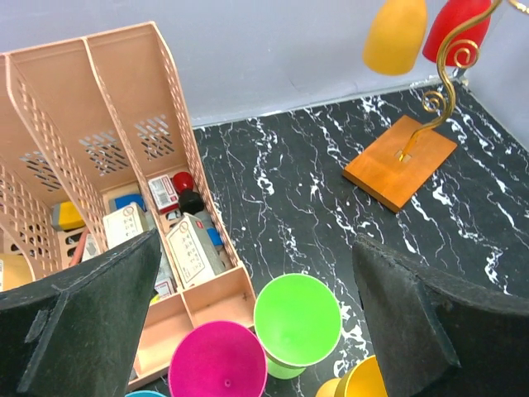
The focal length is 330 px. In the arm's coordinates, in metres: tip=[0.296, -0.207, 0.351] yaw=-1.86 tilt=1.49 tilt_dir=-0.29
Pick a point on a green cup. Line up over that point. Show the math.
Green cup: pixel (296, 314)
Where the gripper would land: (250, 335)
Gap right in the image ~ 0.050 m
Gap up in the image ~ 0.034 m
Image right, in the arm's axes = (cos(yaw), sin(yaw)) = (cos(-1.86), sin(-1.86)) = (-0.285, -0.958)
Image up, in the arm's axes = (-sin(yaw), cos(yaw)) = (0.958, -0.285)
Move = gap right * image right + gap up * image up = 0.050 * (-0.285, -0.958) + 0.034 * (0.958, -0.285) = (0.018, -0.058) m
Target = tip + move = (0.296, -0.207) + (0.018, -0.058) = (0.314, -0.265) m
Length of the move = sqrt(0.018**2 + (-0.058)**2) = 0.061 m
Lined up already (within 0.02 m)? 0.061 >= 0.02, so no
